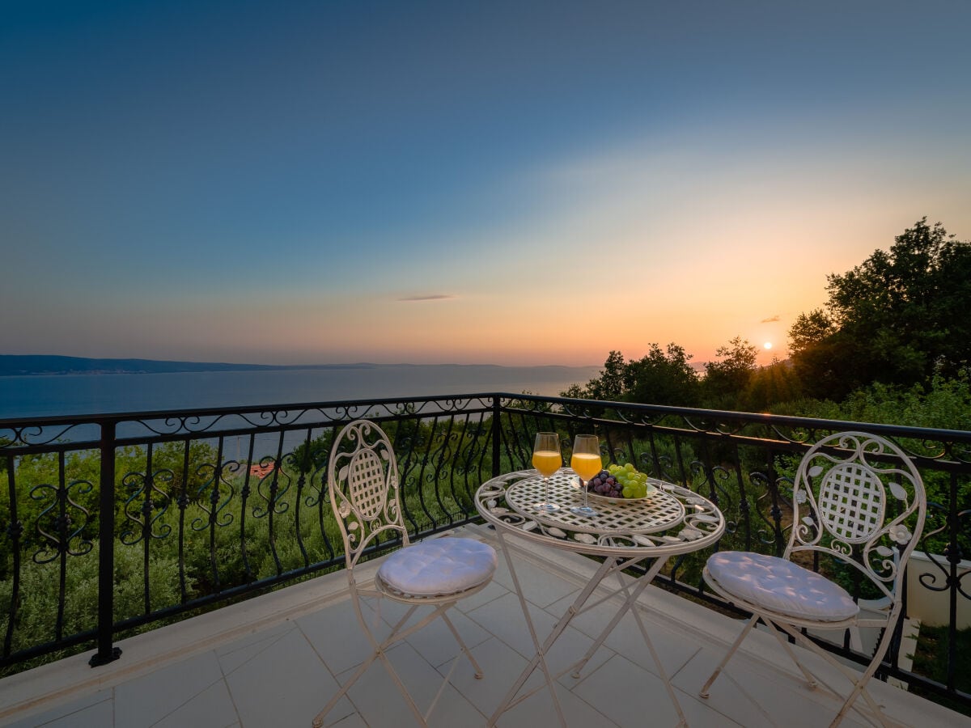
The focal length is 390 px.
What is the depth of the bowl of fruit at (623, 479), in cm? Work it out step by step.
Edges: (588, 489), (651, 489)
Real size ≈ 24.9 cm
Size in the image = 651 − 588 = 63 px
Depth = focal length × real size ÷ size in the image = 390 × 24.9 ÷ 63 = 154.1 cm
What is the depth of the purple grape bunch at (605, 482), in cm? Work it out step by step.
Edges: (587, 486), (622, 487)
Real size ≈ 14.0 cm
Size in the image = √((622 − 587)² + (487 − 486)²) = 35 px
Depth = focal length × real size ÷ size in the image = 390 × 14.0 ÷ 35 = 156.0 cm
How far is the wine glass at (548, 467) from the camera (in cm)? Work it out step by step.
Edges: (547, 432), (547, 511)
Real size ≈ 32.1 cm
Size in the image = 511 − 432 = 79 px
Depth = focal length × real size ÷ size in the image = 390 × 32.1 ÷ 79 = 158.5 cm
